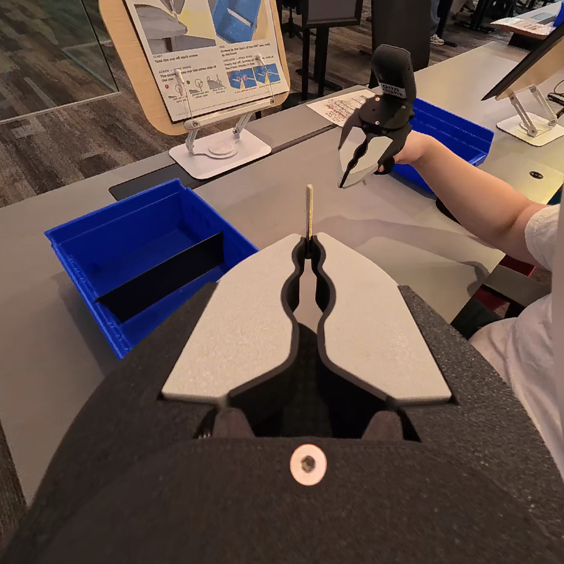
In this image, the depth of the stand located at 194,14 is roughly 51.8 centimetres.
The distance between the lens and the grey table located at 360,207 is 65.0 centimetres.
The z-distance from the camera to the spot at pixel 215,79 is 58.1 centimetres.
The spot at pixel 216,168 sits deeper in the scene than the spot at pixel 189,261, by 22.3 centimetres.
